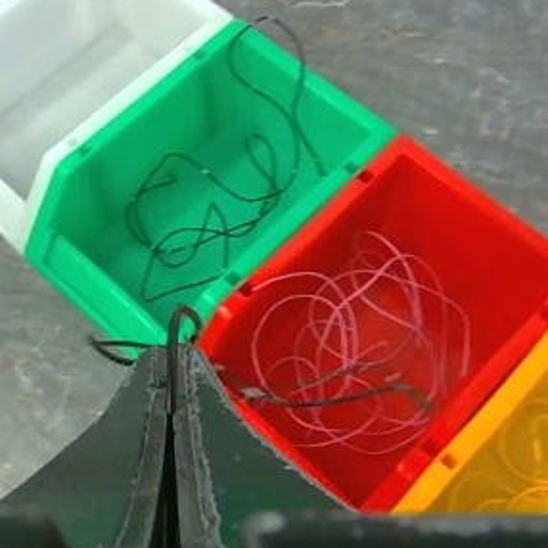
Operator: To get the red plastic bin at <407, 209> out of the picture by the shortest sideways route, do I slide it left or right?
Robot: Right.
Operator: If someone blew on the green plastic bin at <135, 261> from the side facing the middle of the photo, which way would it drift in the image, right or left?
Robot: Left.
